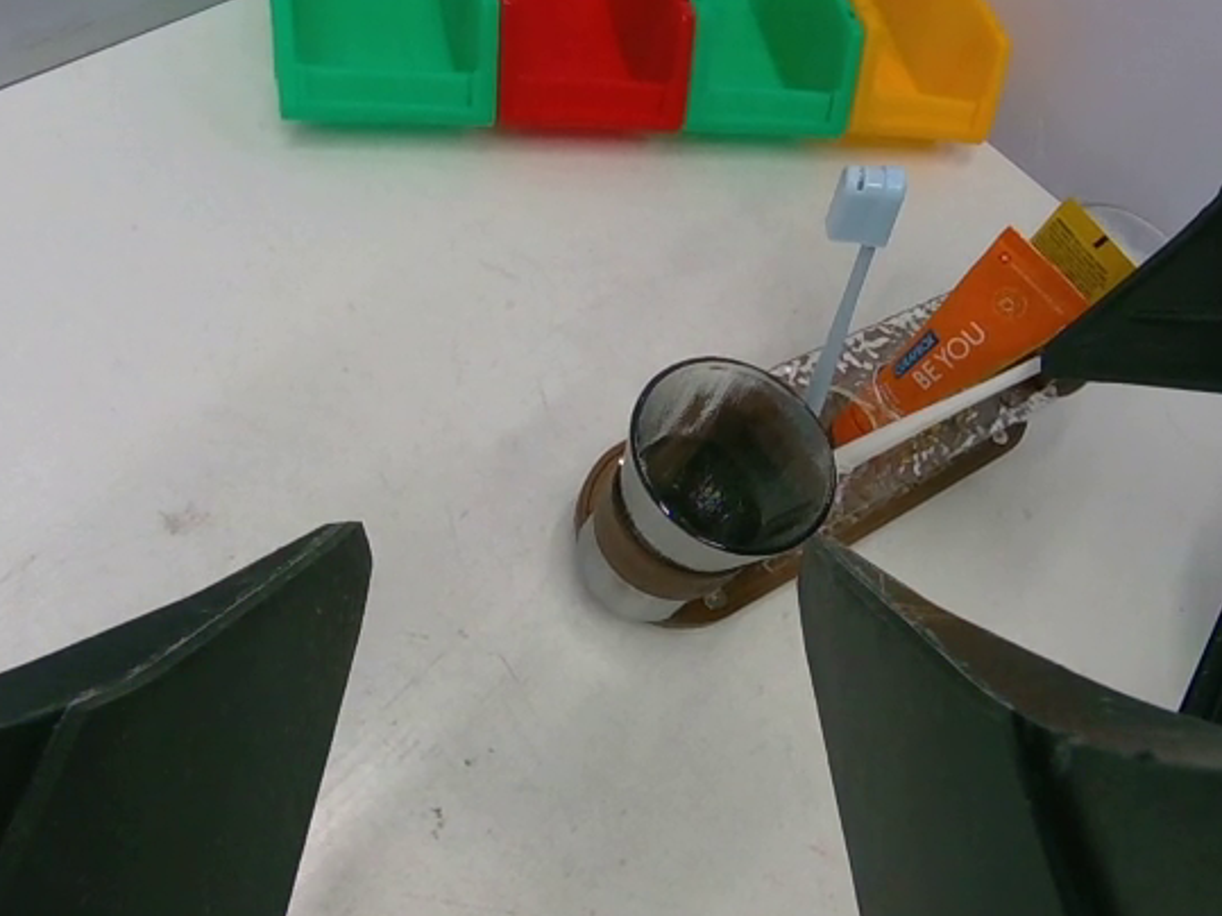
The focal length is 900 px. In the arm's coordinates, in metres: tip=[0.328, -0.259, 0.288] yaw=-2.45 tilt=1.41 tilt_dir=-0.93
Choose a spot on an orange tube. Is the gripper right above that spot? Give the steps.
Orange tube: at (1014, 300)
Where the gripper would land: (426, 794)
Error right in the image ≈ 0.201 m
Error up in the image ≈ 0.175 m
Image right, in the arm's axes = (cos(yaw), sin(yaw)) = (cos(-2.45), sin(-2.45)) = (-0.770, -0.638)
Image up, in the arm's axes = (-sin(yaw), cos(yaw)) = (0.638, -0.770)
Move = error right × image right + error up × image up = 0.201 × (-0.770, -0.638) + 0.175 × (0.638, -0.770) = (-0.043, -0.263) m
Goal = tip + move = (0.328, -0.259) + (-0.043, -0.263) = (0.285, -0.522) m
Length of the move = √((-0.043)² + (-0.263)²) = 0.266 m
Lined up (within 0.02 m)? 0.266 ≥ 0.02, so no
